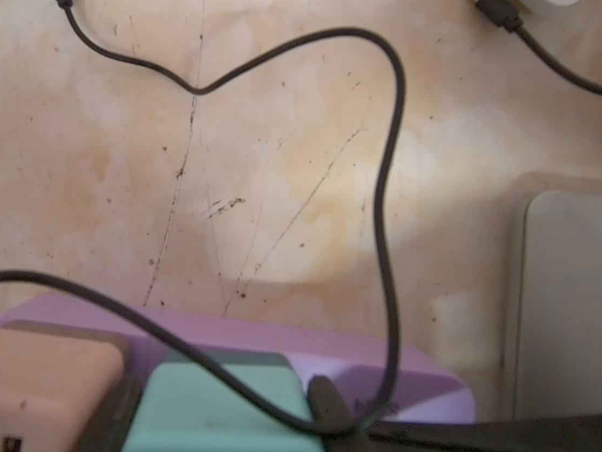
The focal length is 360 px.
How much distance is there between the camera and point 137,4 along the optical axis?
0.441 ft

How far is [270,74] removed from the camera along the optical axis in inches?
5.79

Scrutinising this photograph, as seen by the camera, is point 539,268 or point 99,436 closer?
point 99,436

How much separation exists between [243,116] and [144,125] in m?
0.040

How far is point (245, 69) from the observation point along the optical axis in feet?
0.459

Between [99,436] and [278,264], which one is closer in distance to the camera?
[99,436]

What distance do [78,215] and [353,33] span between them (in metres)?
0.133

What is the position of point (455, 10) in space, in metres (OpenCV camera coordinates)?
(0.062, -0.085, 0.163)

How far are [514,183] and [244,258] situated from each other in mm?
112

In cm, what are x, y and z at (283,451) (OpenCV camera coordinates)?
(-0.4, 3.9, 7.4)

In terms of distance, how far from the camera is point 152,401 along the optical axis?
0.258 feet

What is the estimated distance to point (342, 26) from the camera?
0.153 metres

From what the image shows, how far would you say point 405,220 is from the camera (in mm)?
160

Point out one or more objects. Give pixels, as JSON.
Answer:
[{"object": "black cable", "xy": [381, 184]}]

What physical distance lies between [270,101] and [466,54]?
8.3cm

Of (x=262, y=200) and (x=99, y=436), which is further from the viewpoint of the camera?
(x=262, y=200)

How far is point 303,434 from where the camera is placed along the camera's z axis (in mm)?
79

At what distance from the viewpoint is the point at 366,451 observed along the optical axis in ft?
0.256
